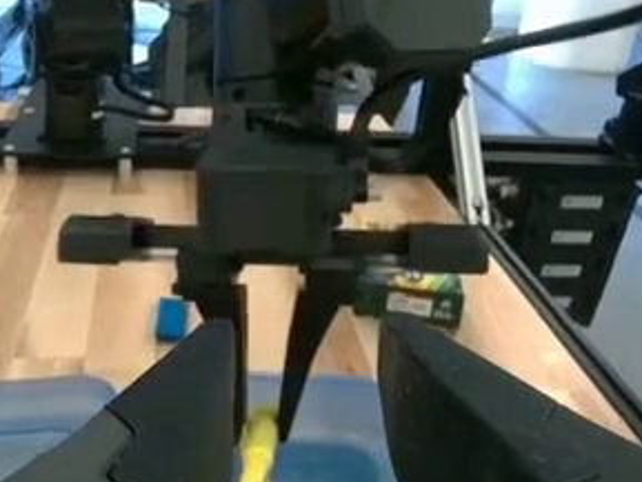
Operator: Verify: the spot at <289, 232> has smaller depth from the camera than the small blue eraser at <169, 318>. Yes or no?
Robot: yes
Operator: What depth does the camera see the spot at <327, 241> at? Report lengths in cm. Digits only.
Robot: 27.0
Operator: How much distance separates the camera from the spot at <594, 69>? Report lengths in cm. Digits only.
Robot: 463.8
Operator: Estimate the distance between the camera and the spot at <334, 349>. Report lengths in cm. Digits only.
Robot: 47.6
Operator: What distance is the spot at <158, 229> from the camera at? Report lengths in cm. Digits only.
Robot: 31.6
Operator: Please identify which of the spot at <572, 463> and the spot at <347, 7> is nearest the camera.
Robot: spot at <572, 463>
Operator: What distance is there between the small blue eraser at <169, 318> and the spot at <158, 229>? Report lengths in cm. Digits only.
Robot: 16.9
